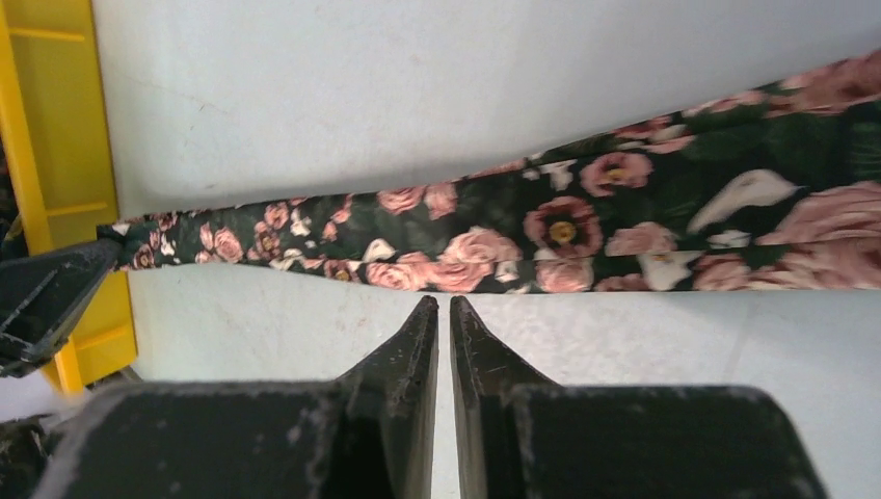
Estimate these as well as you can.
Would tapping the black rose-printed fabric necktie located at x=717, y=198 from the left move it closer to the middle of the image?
no
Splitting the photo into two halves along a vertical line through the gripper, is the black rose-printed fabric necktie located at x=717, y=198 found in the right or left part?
right
